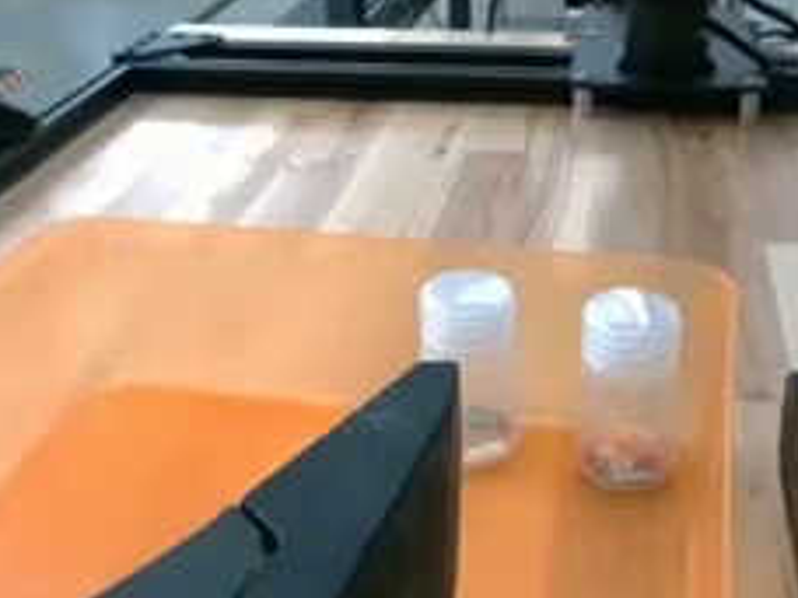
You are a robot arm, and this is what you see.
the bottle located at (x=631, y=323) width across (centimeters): 3
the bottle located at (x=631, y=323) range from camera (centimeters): 37
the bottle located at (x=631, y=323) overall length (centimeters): 7
